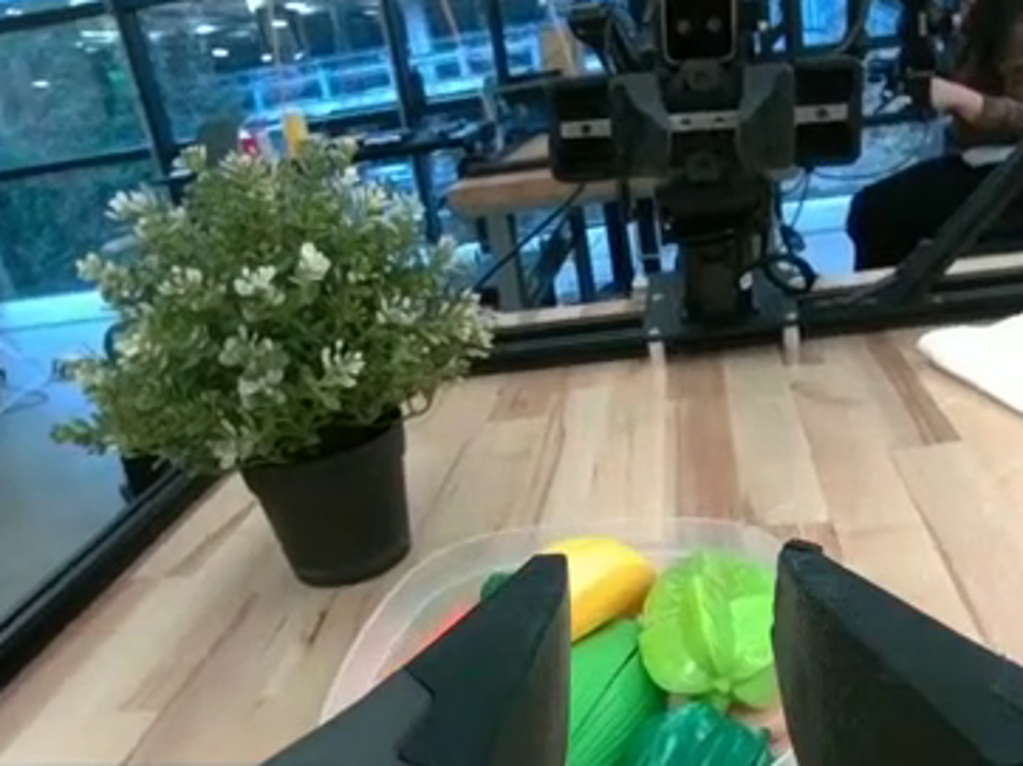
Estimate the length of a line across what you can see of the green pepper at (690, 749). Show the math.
True size: about 4.2 cm
Edge pixels: (627, 760), (766, 737)
Size in pixels = sqrt((766 - 627)^2 + (760 - 737)^2) = 141 px
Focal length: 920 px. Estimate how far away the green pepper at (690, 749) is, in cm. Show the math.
Distance from the camera = focal length * true size / size in pixels = 920 * 4.2 / 141 = 27.4 cm
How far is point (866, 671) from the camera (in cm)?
7.7
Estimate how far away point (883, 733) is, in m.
0.075
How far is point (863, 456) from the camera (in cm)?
53.3
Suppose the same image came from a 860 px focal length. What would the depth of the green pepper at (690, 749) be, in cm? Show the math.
Distance from the camera = focal length * true size / size in pixels = 860 * 4.2 / 141 = 25.6 cm
